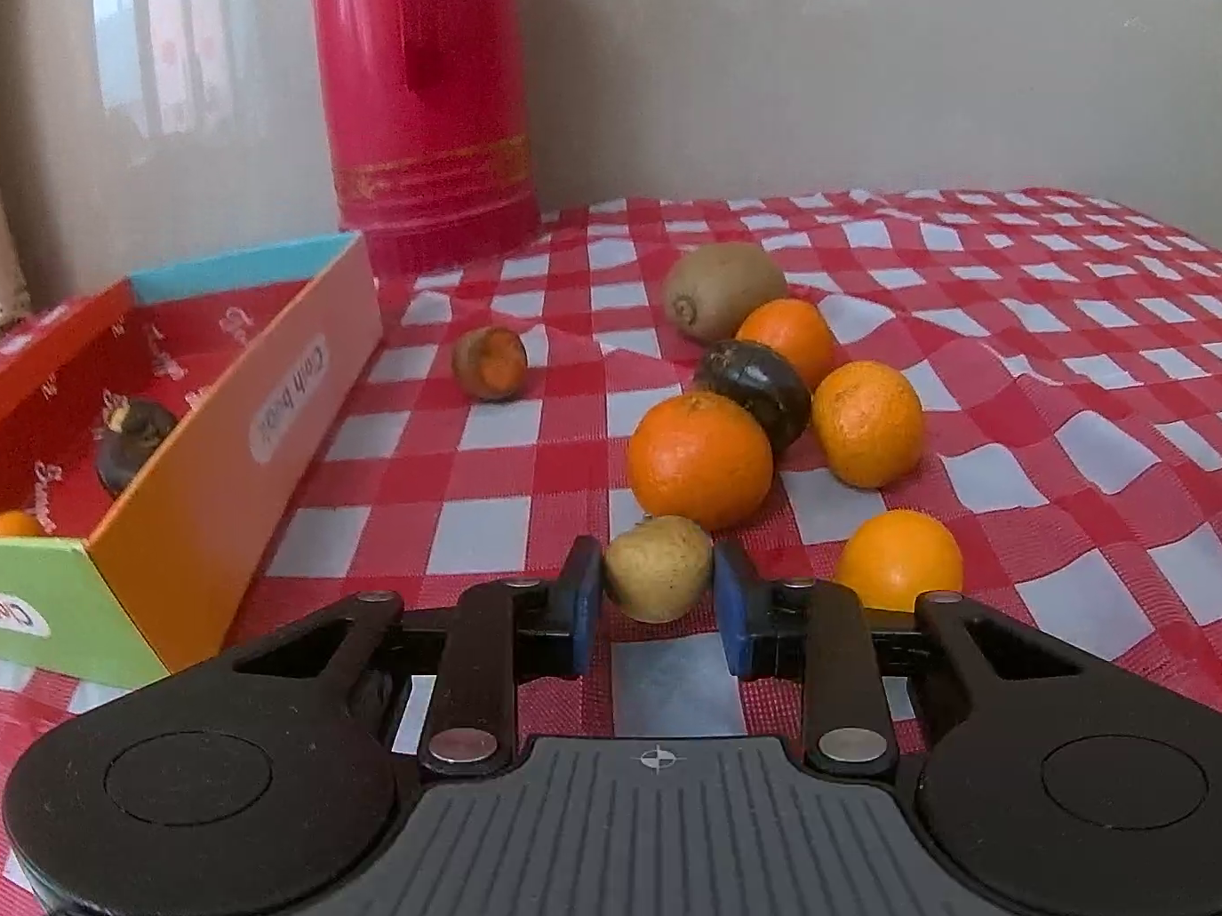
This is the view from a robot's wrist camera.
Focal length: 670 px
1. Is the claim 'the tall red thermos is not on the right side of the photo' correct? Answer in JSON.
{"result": "yes"}
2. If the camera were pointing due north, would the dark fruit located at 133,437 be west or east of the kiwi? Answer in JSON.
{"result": "west"}
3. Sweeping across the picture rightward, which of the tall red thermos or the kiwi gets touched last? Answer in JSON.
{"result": "the kiwi"}
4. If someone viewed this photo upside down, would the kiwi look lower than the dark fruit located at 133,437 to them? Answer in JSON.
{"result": "yes"}
